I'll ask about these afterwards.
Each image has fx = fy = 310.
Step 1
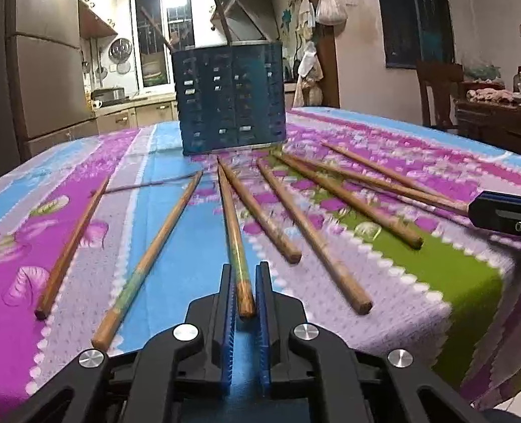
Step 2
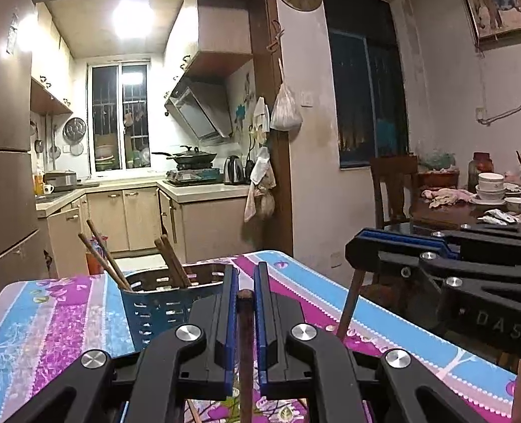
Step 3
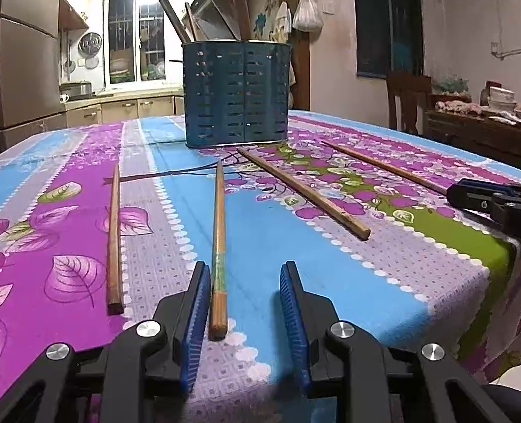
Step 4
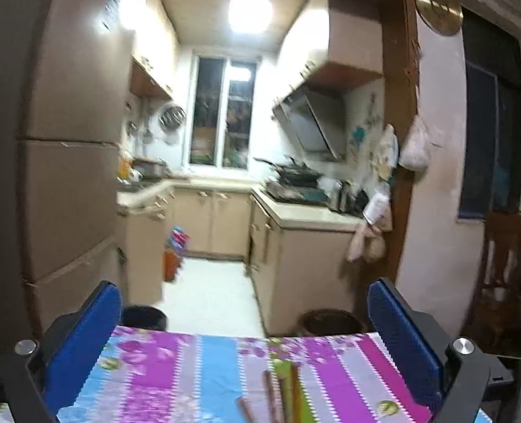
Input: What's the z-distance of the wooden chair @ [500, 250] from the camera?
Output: about 149.8 centimetres
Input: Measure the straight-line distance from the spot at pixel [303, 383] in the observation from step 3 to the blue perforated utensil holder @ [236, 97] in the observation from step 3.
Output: about 36.6 centimetres
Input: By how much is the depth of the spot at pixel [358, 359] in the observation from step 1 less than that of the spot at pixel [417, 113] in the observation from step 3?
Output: 187.0 centimetres
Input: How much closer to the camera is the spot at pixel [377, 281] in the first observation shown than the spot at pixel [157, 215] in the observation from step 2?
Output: 298.4 centimetres
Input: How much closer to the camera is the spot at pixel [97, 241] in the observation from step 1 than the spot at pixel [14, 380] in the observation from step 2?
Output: 9.8 centimetres
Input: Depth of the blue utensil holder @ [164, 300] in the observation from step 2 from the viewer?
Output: about 33.5 centimetres
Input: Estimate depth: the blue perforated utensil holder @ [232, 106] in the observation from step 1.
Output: about 37.6 centimetres
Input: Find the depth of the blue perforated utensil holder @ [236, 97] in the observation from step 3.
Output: about 37.7 centimetres
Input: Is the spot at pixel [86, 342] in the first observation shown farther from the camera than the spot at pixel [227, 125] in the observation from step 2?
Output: no
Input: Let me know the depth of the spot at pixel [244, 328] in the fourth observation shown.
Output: about 194.1 centimetres
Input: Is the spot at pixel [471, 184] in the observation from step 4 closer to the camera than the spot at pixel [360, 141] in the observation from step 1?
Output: no
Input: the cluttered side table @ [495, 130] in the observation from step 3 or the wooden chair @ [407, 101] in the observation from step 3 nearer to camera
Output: the cluttered side table
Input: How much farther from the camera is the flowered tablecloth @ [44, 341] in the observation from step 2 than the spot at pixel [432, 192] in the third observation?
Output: 15.3 centimetres
